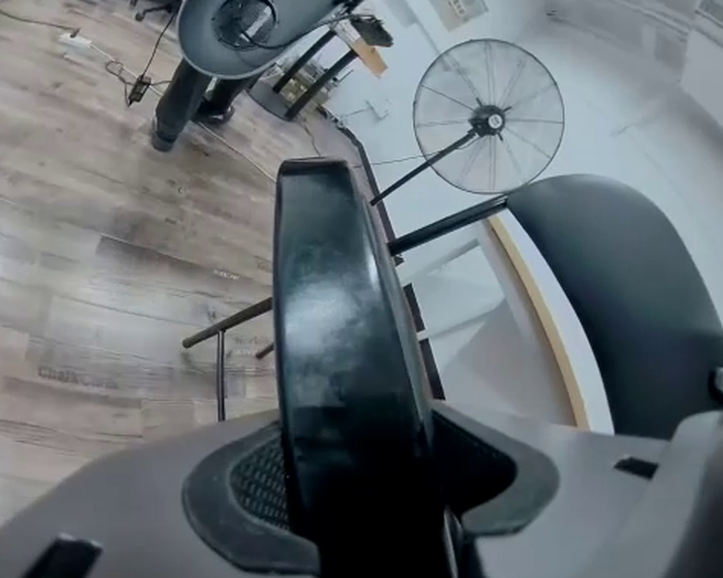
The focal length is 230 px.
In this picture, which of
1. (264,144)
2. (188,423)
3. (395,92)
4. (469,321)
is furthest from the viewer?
(395,92)

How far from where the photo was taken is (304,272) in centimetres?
9.6

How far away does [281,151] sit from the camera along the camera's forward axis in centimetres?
133.8

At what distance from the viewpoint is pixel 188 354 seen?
1.740ft

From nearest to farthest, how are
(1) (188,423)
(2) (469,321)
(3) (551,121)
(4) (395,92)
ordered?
(1) (188,423)
(3) (551,121)
(2) (469,321)
(4) (395,92)

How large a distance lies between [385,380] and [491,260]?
22.44 inches

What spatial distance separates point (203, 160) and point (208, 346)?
800 millimetres

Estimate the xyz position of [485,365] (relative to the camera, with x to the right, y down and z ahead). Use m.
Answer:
(0.792, 0.486, 1.309)

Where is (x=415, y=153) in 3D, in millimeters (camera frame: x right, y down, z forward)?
(549, -1421, 2174)

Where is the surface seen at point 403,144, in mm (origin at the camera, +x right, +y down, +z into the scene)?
(456, -1639, 2338)

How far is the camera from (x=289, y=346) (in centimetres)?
8.4

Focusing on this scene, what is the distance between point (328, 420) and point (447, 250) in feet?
2.07

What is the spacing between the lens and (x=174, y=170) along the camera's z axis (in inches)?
27.54

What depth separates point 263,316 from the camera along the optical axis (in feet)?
2.54

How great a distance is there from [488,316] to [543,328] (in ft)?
3.47

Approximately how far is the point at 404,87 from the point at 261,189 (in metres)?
2.54

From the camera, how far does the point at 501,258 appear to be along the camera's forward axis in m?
0.51

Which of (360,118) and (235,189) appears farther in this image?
(360,118)

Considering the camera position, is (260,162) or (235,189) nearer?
(235,189)

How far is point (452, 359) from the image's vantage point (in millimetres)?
1466

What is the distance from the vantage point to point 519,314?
46.3 centimetres

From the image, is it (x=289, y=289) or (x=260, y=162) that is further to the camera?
(x=260, y=162)

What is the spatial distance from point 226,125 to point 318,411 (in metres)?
1.52
